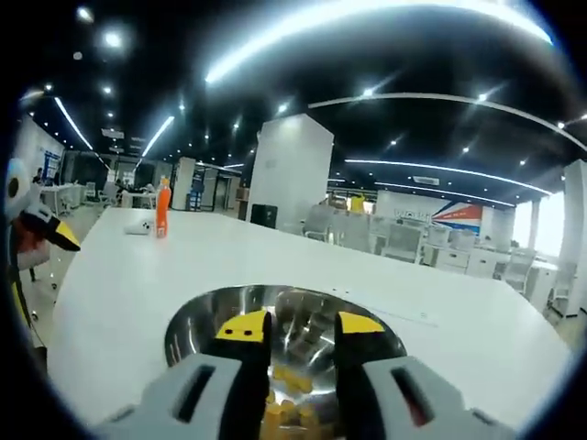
Estimate how far from the lens the spot at (x=262, y=215) is. [cm] Answer in JSON.
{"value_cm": 295}
How far from the camera would you say the spot at (x=337, y=292) is (cm)? Answer in JSON.
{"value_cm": 45}
Find the depth of the spot at (x=368, y=61). [cm] Answer in JSON.
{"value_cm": 174}
